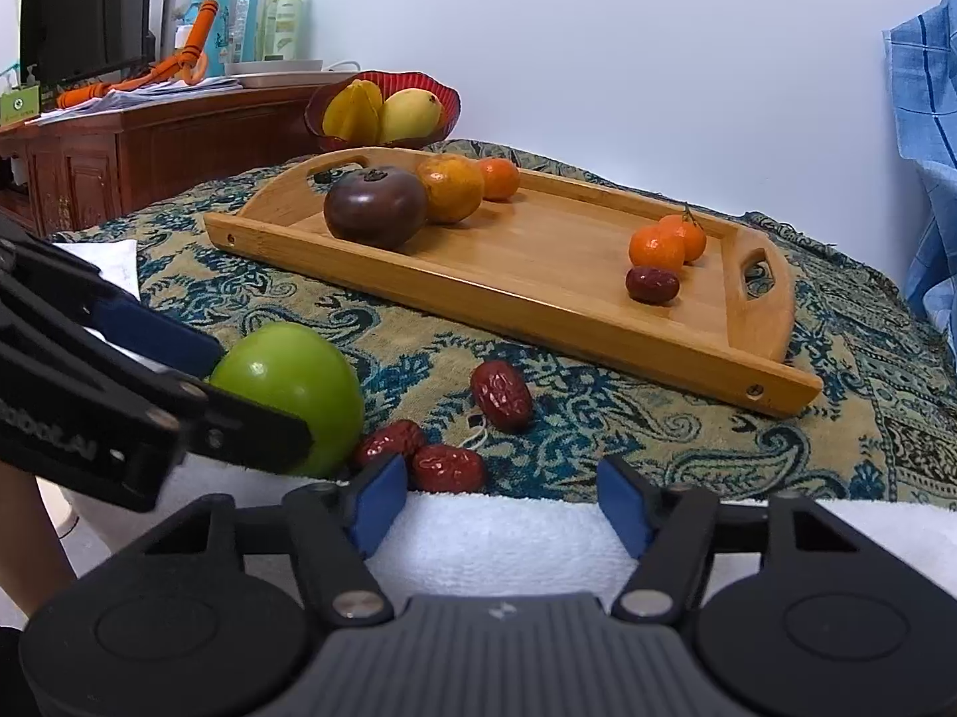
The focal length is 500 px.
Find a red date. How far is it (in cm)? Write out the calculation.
Location: (501, 391)
Edge pixels: (483, 363), (524, 428)
Size in the image = √((524 - 483)² + (428 - 363)²) = 77 px
Real size ≈ 3.2 cm
Distance = focal length × real size / size in the image = 500 × 3.2 / 77 = 20.8 cm
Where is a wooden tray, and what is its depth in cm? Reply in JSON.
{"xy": [537, 266], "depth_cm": 30.3}
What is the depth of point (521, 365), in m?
0.230
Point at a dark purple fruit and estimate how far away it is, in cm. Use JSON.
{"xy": [375, 206], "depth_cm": 27.2}
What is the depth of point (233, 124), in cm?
53.7
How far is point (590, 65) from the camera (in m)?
0.683
